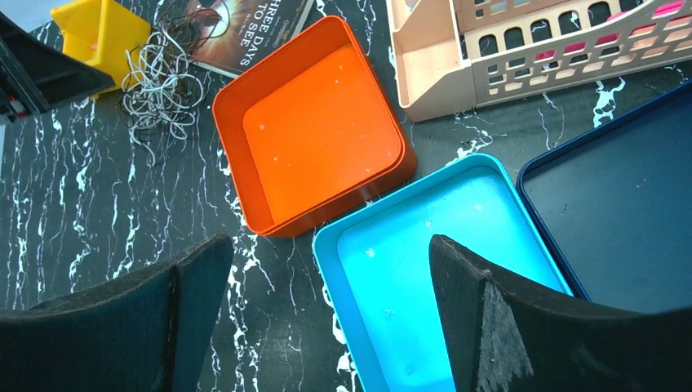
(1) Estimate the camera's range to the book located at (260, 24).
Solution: Estimated at 46.7 cm.
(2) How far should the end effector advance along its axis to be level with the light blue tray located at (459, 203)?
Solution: 13.4 cm forward.
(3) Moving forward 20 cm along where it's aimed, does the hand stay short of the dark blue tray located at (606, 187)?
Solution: No.
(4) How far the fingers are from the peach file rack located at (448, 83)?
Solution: Approximately 21.0 cm.
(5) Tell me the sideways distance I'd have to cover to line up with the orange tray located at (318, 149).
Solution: It comes to 2.2 cm left.
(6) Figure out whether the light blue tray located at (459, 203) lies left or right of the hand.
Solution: Hmm, right.
